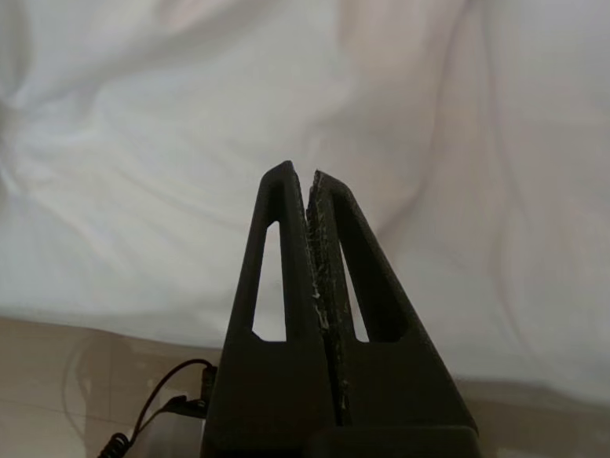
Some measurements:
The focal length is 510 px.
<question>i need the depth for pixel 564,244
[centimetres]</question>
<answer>I'd say 18.6 centimetres.</answer>
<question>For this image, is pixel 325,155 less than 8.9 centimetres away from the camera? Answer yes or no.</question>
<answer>no</answer>
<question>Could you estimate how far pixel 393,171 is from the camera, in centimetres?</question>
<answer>About 19.0 centimetres.</answer>
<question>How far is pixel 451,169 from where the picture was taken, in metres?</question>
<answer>I'd say 0.194 metres.</answer>
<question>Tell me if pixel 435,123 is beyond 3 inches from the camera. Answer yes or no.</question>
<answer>yes</answer>
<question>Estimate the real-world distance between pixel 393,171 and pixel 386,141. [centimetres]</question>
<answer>Close to 1.2 centimetres.</answer>
